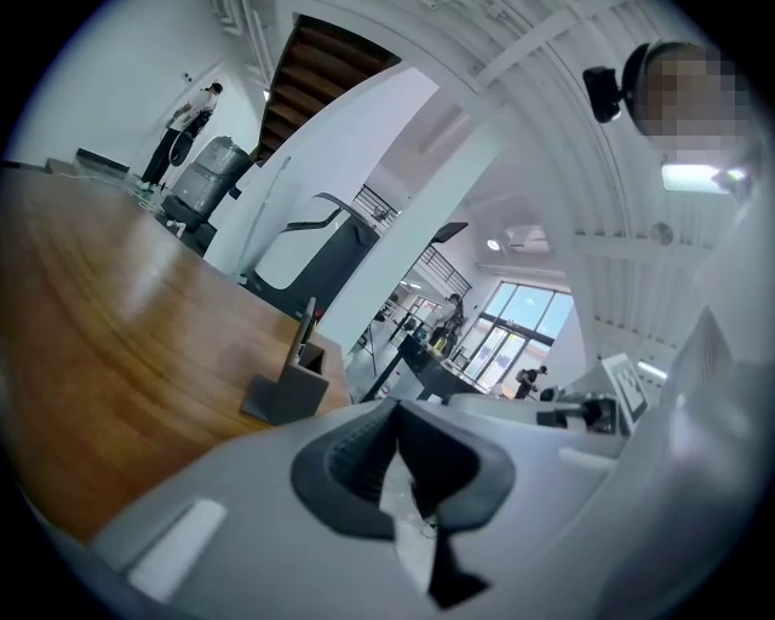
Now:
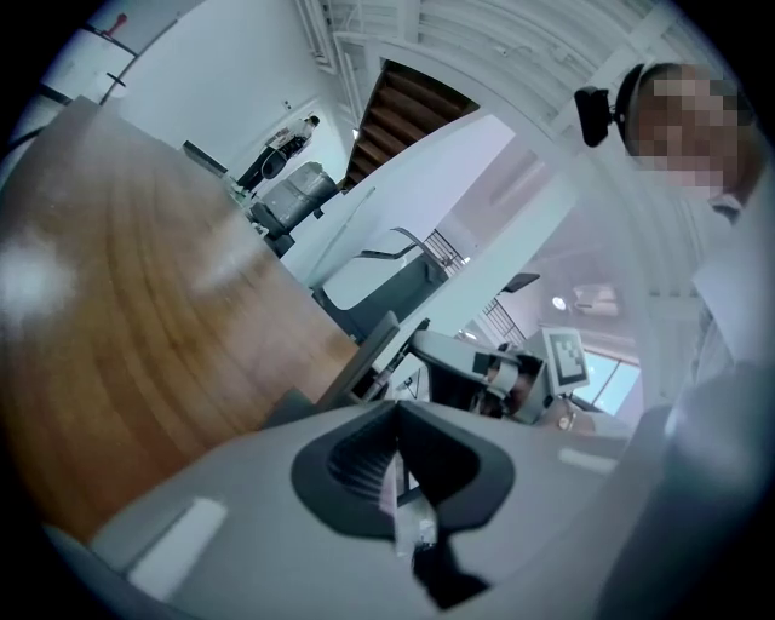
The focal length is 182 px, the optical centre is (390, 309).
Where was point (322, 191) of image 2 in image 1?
[235, 166]
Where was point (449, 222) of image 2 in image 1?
[379, 174]
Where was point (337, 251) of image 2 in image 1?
[262, 230]
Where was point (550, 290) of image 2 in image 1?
[483, 233]
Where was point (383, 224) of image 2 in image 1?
[305, 192]
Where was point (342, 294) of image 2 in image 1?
[276, 274]
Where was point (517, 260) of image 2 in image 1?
[443, 213]
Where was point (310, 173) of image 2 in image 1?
[219, 149]
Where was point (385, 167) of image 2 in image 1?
[301, 132]
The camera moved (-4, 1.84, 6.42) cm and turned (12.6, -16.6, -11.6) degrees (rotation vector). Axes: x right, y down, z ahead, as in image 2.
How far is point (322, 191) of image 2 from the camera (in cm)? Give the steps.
Same point in image 1: (235, 166)
Lens distortion: too large to triangulate
Estimated depth ≈ 193.0 cm
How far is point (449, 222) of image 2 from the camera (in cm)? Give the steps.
Same point in image 1: (379, 174)
Lens distortion: too large to triangulate
Estimated depth ≈ 604.9 cm
